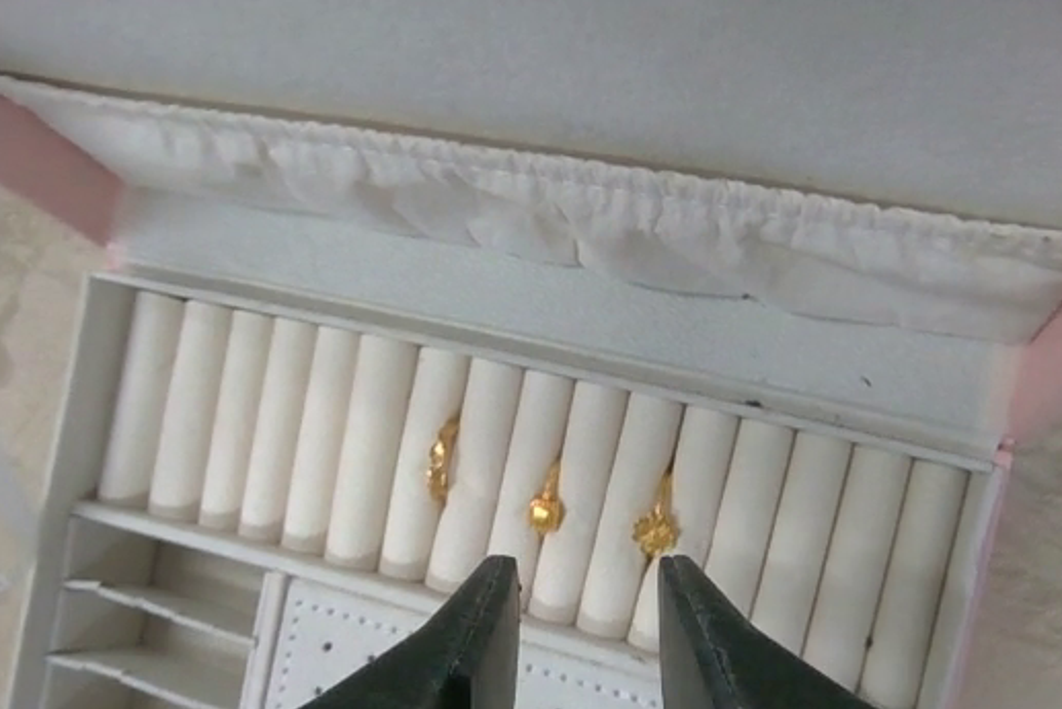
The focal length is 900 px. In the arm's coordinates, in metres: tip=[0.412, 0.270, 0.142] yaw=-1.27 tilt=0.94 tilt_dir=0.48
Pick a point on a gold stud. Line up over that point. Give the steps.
Gold stud: pixel (545, 512)
Going straight down, the gripper lands at: (687, 541)
Offset right in the image: about -0.026 m
Offset up in the image: about 0.009 m
Image right, in the arm's axes = (cos(yaw), sin(yaw)) = (cos(-1.27), sin(-1.27)) = (0.296, -0.955)
Image up, in the arm's axes = (-sin(yaw), cos(yaw)) = (0.955, 0.296)
Move = offset right * image right + offset up * image up = -0.026 * (0.296, -0.955) + 0.009 * (0.955, 0.296) = (0.001, 0.027) m
New position = tip + move = (0.412, 0.270) + (0.001, 0.027) = (0.413, 0.297) m
Length of the move = sqrt(0.001^2 + 0.027^2) = 0.027 m
Lined up before the move (within 0.02 m)? 0.027 >= 0.02, so no
